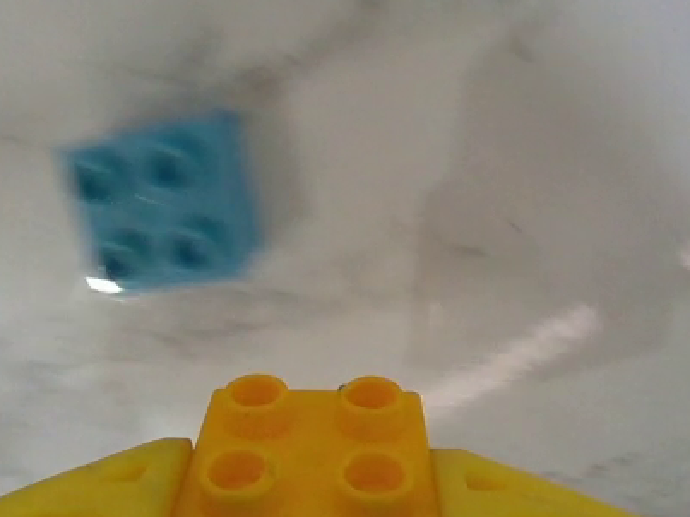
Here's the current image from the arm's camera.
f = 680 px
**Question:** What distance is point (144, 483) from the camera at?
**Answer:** 7.8 cm.

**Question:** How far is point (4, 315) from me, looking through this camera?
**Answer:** 16.4 cm.

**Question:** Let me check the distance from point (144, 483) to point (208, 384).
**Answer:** 8.5 cm.

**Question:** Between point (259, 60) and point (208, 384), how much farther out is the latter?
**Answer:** 2.7 cm.

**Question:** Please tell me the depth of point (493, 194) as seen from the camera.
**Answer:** 13.8 cm.

